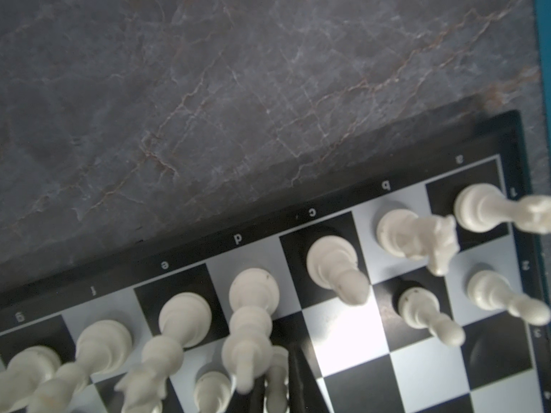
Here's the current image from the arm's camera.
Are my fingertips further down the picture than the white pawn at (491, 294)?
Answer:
Yes.
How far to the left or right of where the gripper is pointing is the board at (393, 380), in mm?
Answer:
53 mm right, roughly.
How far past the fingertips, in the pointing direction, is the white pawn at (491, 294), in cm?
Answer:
About 1.1 cm.
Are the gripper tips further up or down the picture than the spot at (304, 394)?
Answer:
The gripper tips are further up in the picture.
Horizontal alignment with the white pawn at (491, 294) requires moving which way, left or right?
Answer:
Looks like right.
